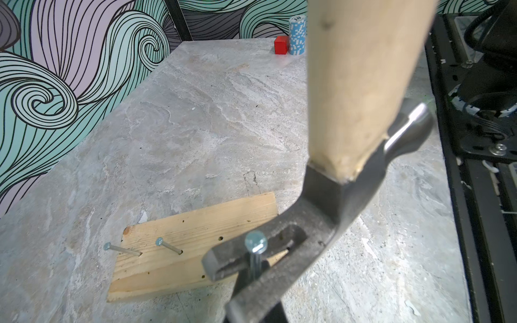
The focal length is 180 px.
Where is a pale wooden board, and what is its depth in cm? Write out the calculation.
Position in the image: (196, 232)
Edge pixels: (182, 213), (200, 287)
Apparent size = √((200 − 182)² + (287 − 213)²) = 76 px
Actual size ≈ 8.4 cm
Depth = focal length × actual size ÷ apparent size = 180 × 8.4 ÷ 76 = 19.9 cm
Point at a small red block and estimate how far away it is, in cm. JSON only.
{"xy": [280, 44], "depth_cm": 46.5}
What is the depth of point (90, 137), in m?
0.446
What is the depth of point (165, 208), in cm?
29.3
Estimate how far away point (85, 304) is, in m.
0.237
